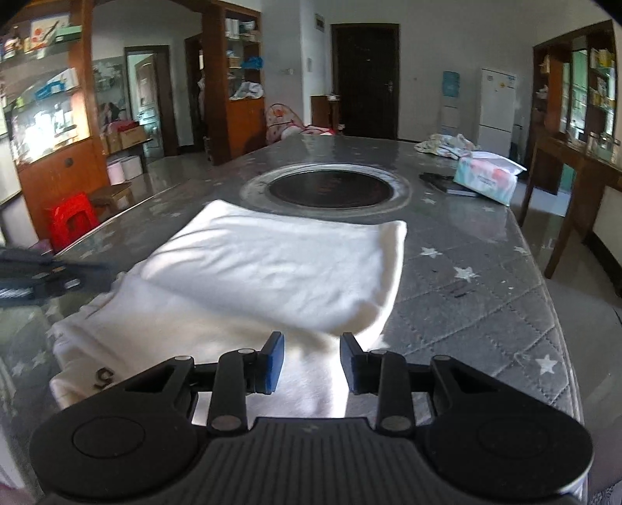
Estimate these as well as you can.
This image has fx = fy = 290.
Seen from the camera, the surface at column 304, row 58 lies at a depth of 306.8 centimetres.
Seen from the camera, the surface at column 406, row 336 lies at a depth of 21.7 centimetres.
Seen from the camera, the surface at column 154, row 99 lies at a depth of 383.0 centimetres.
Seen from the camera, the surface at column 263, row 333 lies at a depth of 20.0 centimetres.
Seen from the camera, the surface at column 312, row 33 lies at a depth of 302.3 centimetres.
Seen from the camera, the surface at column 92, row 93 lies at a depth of 137.4 centimetres.
